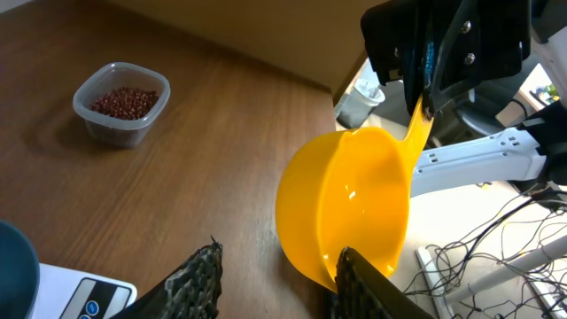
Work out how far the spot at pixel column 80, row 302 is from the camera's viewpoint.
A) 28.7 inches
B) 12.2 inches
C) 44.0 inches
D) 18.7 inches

B

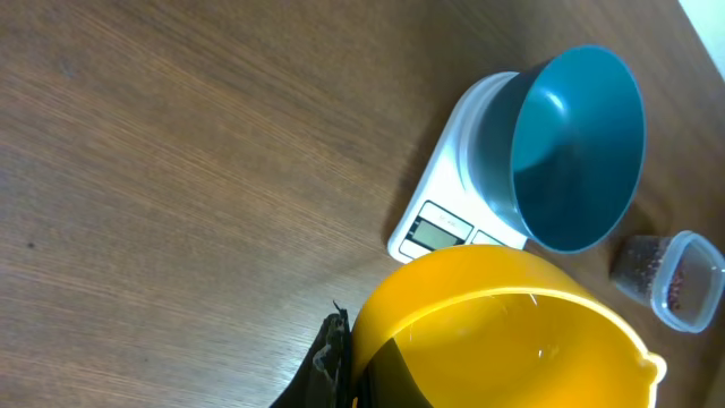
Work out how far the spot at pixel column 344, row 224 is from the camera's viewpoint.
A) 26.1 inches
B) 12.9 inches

B

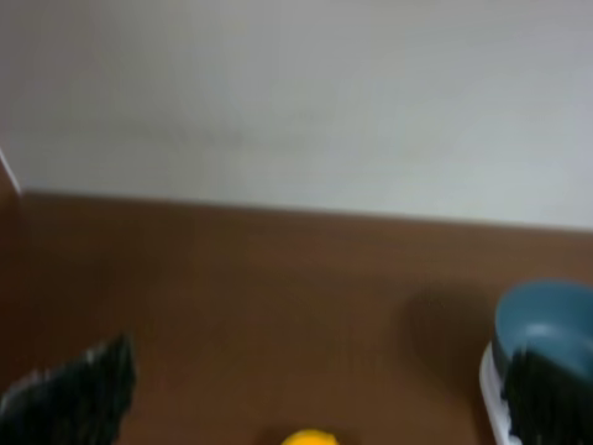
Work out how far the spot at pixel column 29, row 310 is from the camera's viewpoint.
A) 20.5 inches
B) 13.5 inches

A

